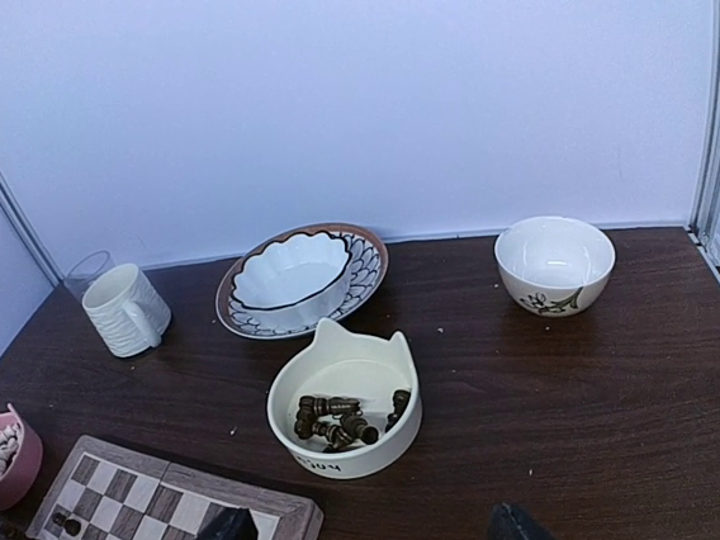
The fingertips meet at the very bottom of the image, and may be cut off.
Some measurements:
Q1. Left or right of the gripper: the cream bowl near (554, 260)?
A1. Right

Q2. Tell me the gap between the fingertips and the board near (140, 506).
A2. 12.3 inches

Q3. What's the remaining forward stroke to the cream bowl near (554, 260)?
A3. 13.4 inches

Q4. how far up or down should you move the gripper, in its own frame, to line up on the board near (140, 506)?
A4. Down 7.8 inches

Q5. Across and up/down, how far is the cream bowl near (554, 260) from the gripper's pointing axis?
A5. Right 7.7 inches, then down 1.7 inches

